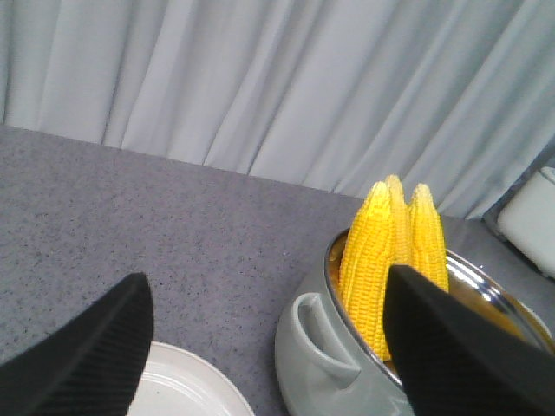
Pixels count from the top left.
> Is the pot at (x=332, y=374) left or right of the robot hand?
right
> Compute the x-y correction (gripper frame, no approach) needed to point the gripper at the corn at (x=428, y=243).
16.8cm to the right; 14.0cm down
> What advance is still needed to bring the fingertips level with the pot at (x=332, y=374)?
15.0cm
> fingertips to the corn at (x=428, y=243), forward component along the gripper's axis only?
28.5cm
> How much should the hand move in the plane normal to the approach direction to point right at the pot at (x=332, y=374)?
5.1cm to the right; 17.8cm down
